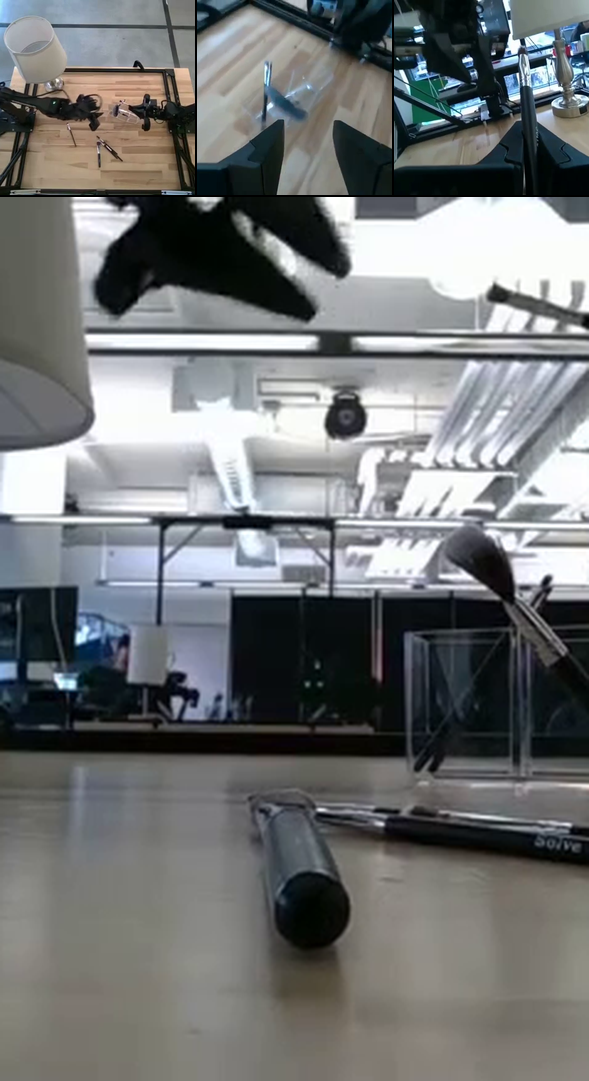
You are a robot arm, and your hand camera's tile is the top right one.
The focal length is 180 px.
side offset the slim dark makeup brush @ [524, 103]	Left 0.4 cm.
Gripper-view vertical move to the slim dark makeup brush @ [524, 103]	Up.
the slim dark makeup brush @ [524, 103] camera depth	9.5 cm.
